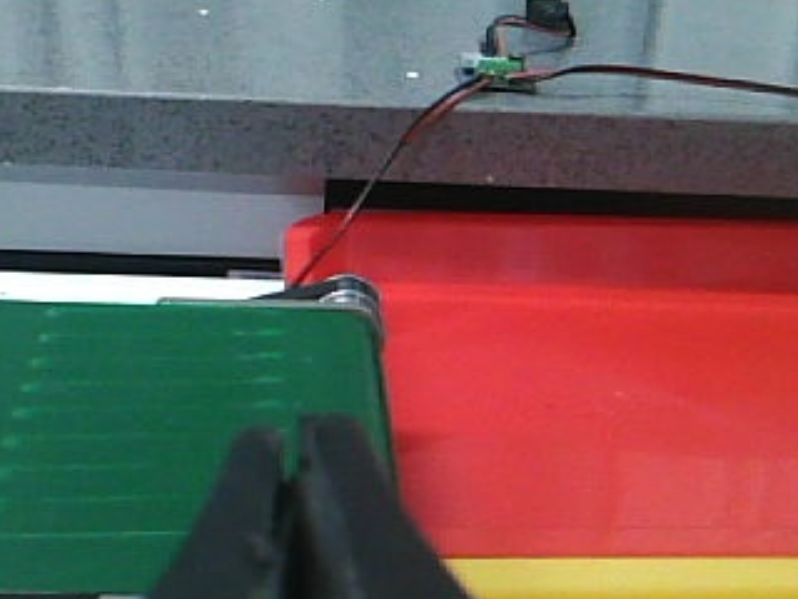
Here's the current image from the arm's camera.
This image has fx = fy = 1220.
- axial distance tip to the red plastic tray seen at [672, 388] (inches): 14.2
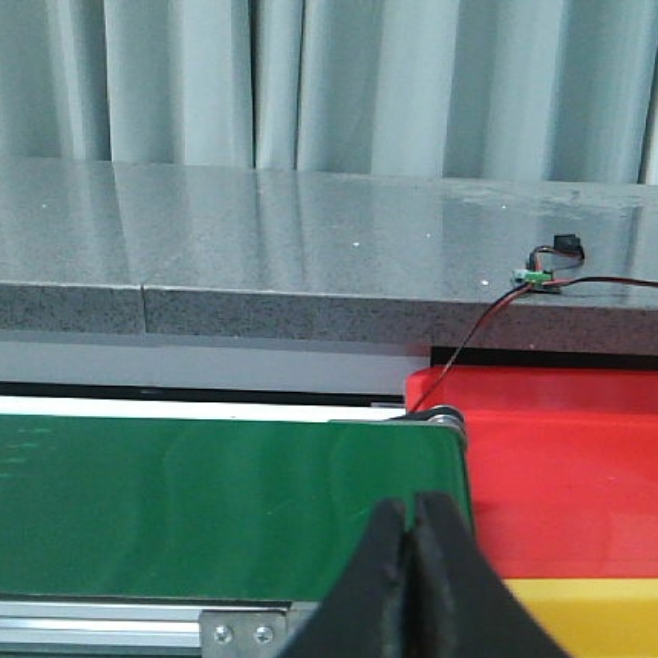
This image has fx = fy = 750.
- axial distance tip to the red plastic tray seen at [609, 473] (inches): 14.2
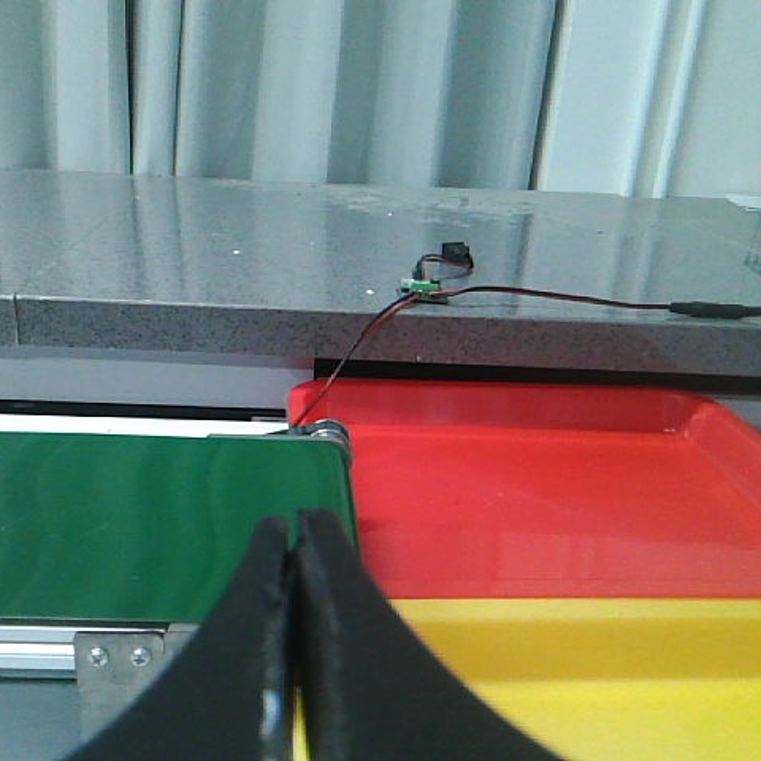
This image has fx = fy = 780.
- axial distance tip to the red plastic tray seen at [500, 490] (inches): 14.2
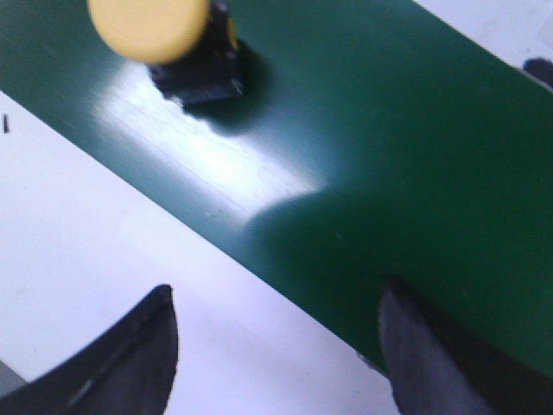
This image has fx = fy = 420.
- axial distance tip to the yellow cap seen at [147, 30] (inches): 1.7
